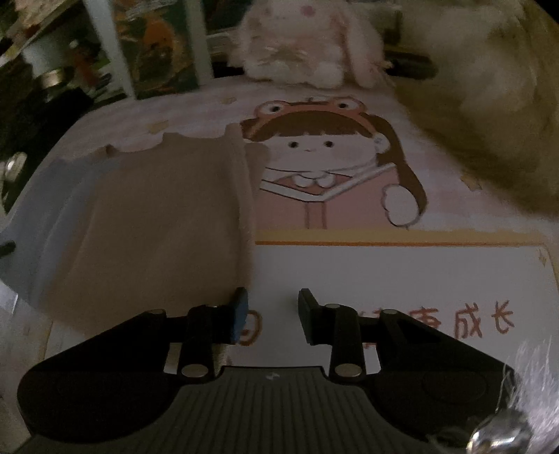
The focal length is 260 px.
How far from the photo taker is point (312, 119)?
282 mm

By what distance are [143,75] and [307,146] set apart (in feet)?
1.198

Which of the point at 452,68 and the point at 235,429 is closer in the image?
the point at 235,429

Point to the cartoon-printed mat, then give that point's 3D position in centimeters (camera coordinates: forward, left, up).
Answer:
(419,279), at (16.3, -10.7, -3.3)

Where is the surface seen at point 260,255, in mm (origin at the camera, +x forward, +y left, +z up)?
(191, 7, -16)

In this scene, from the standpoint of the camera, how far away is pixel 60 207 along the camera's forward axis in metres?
0.225

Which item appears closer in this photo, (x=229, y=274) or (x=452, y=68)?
(x=229, y=274)

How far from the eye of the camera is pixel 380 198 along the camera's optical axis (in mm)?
207

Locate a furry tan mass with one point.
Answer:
(489, 87)

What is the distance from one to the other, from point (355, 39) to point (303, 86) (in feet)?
0.348

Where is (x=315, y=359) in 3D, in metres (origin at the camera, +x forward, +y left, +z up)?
(0.148, -0.028, -0.078)

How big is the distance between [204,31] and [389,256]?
44.9 centimetres

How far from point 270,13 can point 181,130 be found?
0.677ft

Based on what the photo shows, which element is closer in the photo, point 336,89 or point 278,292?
point 278,292

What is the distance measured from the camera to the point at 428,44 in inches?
8.66

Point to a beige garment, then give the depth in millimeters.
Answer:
[157, 224], 192 millimeters

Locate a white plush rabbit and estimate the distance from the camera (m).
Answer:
(307, 38), 0.269 m

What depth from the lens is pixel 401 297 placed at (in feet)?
0.523

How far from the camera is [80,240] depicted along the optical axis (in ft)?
0.653

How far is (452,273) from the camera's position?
16.0 cm

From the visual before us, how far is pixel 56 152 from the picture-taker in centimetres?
39.8
